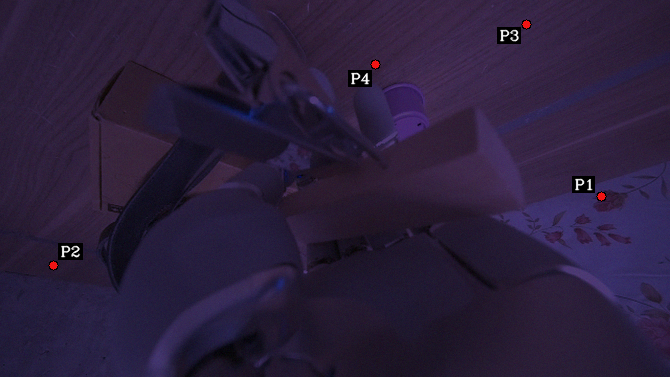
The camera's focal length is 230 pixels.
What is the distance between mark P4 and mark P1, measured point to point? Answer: Roughly 51.9 cm.
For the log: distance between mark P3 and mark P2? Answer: Roughly 86.8 cm.
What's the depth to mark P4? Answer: Roughly 22.3 cm.
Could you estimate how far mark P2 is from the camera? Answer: Roughly 50.1 cm.
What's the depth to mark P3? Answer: Roughly 20.8 cm.
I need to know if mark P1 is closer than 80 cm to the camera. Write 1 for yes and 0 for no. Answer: 1
